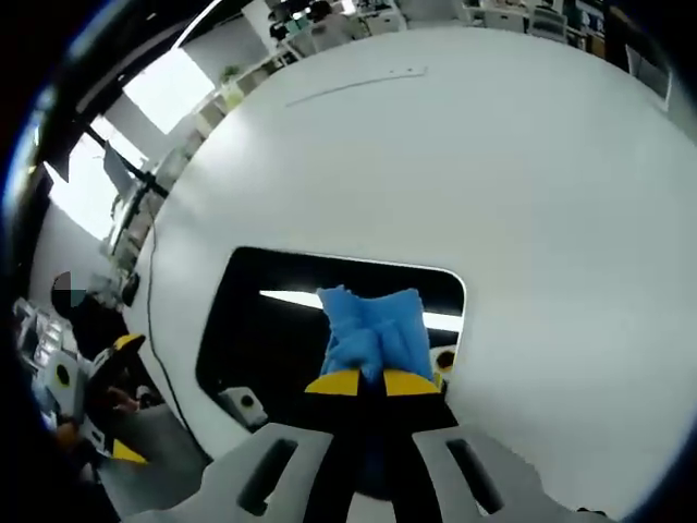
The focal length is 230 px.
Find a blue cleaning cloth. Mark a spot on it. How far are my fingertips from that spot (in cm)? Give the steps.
Where the fingertips would meet: at (378, 360), depth ≈ 12.8 cm
Blue cleaning cloth: at (378, 332), depth ≈ 11.0 cm
Ahead = object depth - fingertip depth = 11.0 - 12.8 = -1.8 cm
Right of the fingertips ≈ -0.2 cm
Down from the fingertips ≈ -2.3 cm
Total distance = sqrt(ahead^2 + right^2 + down^2) = sqrt((-1.8)^2 + (-0.2)^2 + (-2.3)^2) = 2.9 cm
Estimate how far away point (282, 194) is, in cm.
24.0
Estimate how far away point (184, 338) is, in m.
0.217
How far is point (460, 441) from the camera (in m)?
0.052
